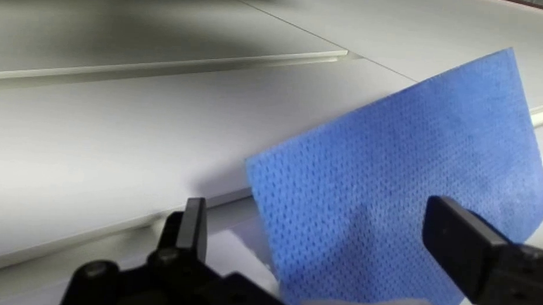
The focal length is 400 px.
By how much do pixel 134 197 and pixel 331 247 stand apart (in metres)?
0.097

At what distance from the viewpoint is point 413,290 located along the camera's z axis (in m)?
0.215

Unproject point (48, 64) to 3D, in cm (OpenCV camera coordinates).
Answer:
(-18.0, -7.1, 30.8)

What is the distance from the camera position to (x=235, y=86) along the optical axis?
13.63 inches

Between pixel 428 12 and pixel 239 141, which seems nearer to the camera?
pixel 239 141

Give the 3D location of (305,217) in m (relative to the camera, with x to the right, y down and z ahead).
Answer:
(0.014, 0.028, 0.173)

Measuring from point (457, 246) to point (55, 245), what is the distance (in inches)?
6.16

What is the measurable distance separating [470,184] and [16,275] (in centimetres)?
24.8

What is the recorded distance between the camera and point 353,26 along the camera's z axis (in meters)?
0.635

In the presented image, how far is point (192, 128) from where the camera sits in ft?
0.872

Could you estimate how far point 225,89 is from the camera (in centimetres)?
33.5

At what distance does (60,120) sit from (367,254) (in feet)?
0.649

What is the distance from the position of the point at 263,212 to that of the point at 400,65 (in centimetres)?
38.4

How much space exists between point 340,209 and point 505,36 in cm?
73.7

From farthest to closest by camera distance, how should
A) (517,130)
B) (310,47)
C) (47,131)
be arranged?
(310,47) > (517,130) > (47,131)

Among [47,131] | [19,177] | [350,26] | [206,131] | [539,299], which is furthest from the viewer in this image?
[350,26]

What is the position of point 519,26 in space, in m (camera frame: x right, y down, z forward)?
(0.525, -0.270, 0.917)

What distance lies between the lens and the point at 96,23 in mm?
425

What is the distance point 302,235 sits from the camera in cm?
17.1

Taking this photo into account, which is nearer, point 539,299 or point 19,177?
point 539,299

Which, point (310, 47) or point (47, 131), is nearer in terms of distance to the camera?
point (47, 131)

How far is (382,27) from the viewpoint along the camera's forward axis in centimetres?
66.2

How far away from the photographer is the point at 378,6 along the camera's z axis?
0.849 metres
